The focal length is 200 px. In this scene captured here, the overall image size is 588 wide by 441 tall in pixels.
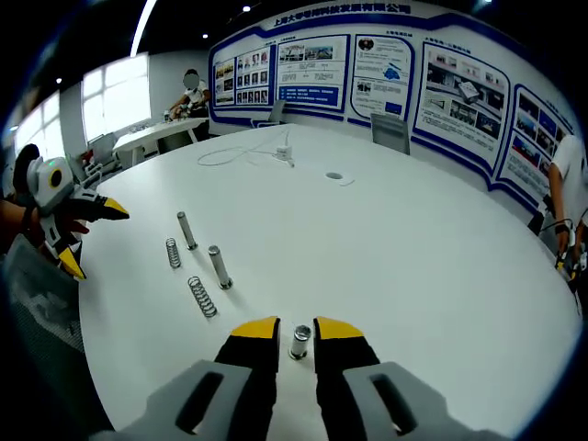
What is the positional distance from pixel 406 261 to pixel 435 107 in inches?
76.27

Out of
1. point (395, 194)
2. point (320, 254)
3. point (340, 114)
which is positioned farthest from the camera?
point (340, 114)

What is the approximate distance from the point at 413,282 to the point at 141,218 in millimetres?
486

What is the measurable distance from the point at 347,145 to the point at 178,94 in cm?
457.3

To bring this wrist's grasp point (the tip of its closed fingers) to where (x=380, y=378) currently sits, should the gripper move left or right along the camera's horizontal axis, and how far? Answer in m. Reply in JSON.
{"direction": "right", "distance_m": 0.025}

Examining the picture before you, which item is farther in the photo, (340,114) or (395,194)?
(340,114)

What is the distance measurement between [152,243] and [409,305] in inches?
14.95

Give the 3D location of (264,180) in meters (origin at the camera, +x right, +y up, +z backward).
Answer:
(-0.077, 0.109, -0.429)

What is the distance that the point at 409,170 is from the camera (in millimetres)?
596

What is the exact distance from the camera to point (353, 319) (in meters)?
0.184

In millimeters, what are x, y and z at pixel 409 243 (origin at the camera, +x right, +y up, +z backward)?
(185, -25, -284)

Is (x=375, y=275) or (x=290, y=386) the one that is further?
(x=375, y=275)

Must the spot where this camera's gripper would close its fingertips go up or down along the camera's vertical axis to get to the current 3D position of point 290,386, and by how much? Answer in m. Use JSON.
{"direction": "down", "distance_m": 0.076}

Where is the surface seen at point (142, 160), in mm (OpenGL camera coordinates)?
(-1938, 849, -1743)

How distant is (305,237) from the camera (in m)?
0.283

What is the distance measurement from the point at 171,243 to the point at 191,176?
0.277 m

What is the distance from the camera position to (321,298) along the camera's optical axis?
20.4 centimetres

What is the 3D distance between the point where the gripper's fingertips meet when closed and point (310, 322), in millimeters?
65

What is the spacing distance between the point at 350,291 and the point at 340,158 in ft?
1.619

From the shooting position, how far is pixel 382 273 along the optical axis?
0.769 ft

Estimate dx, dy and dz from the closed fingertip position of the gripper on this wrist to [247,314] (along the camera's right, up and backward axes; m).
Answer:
(-0.056, -0.028, -0.057)

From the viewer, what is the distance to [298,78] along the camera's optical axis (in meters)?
2.071

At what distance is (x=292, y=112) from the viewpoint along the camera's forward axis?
2.446 meters

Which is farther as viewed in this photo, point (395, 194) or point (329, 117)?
point (329, 117)

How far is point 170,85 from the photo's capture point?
107.67 inches

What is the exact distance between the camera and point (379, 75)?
4.689 feet

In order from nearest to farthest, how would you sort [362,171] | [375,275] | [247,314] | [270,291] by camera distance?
[247,314], [270,291], [375,275], [362,171]
